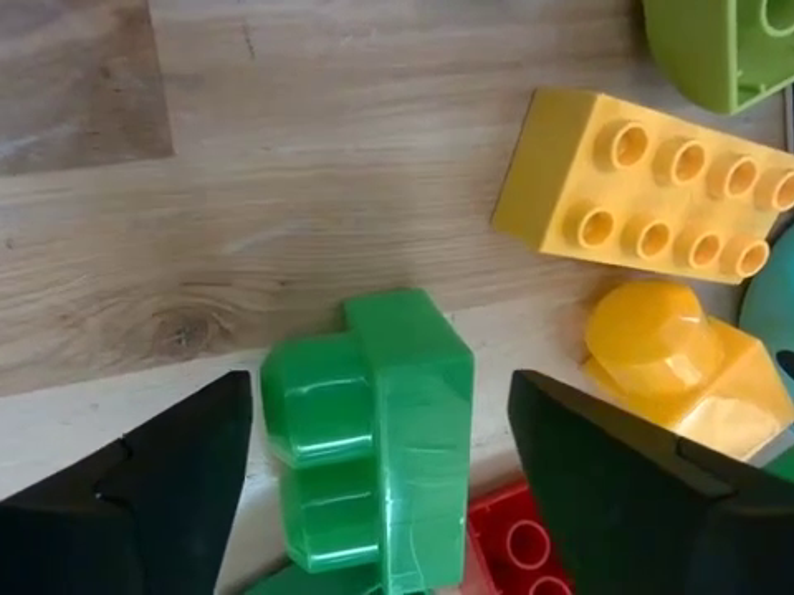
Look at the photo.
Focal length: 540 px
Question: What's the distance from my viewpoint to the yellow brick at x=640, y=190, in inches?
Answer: 4.3 in

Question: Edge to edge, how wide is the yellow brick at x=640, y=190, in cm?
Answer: 3.1 cm

